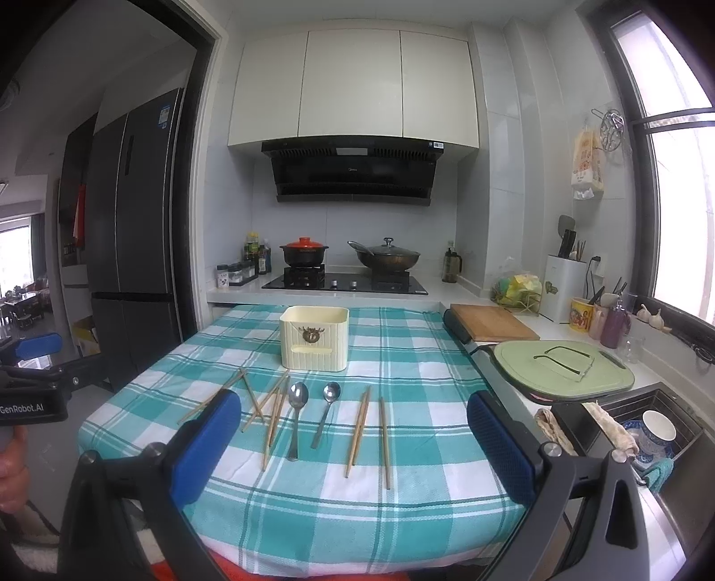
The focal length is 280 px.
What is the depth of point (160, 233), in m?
1.003
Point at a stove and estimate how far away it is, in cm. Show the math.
Pixel: (313, 277)
Opposite edges: (281, 276), (417, 282)
Apparent span = √((417 − 281)² + (282 − 276)²) = 136 px
Actual span ≈ 69.8 cm
Distance = focal length × actual span / apparent span = 280 × 69.8 / 136 = 143.7 cm
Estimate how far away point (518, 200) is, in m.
1.007
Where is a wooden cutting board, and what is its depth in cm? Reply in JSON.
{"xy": [487, 323], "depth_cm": 76.0}
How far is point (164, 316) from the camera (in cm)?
110.8
